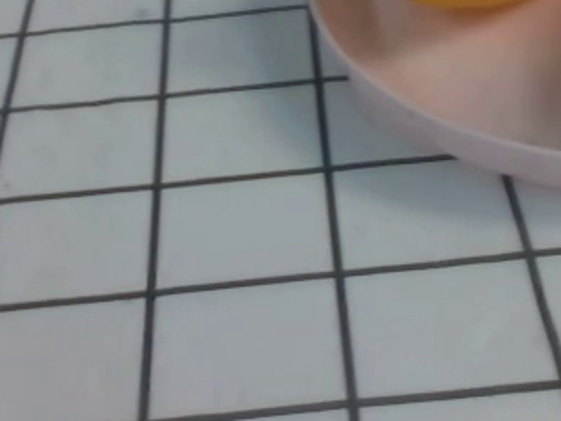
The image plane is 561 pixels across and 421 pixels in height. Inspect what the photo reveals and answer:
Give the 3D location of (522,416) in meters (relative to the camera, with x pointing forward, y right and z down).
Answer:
(0.252, 0.054, 0.046)

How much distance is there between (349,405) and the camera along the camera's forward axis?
259mm

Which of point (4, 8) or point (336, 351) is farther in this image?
point (4, 8)

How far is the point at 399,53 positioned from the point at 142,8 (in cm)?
9.4

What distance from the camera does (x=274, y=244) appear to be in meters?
0.297

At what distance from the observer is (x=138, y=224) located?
308 mm

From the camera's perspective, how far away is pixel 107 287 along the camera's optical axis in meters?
0.293

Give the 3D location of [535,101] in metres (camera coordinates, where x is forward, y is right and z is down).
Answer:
(0.324, 0.074, -0.032)

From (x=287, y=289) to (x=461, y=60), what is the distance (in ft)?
0.332

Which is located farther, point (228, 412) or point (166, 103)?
point (166, 103)

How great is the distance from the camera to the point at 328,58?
352 mm

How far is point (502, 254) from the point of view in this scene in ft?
0.940

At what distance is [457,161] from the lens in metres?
0.313

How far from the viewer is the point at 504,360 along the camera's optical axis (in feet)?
0.864

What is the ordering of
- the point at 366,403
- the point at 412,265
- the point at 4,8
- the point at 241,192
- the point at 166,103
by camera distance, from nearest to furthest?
the point at 366,403
the point at 412,265
the point at 241,192
the point at 166,103
the point at 4,8

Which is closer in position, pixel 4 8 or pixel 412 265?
pixel 412 265

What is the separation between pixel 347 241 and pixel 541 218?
5.1cm

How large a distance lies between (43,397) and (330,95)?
127 mm

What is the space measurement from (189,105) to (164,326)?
0.284 ft

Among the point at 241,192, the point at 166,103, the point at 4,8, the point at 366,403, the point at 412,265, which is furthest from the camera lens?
the point at 4,8

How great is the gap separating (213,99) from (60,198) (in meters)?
0.057

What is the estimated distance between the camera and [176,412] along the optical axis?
0.263 m

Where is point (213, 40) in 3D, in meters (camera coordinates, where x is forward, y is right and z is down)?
(0.366, -0.022, -0.056)
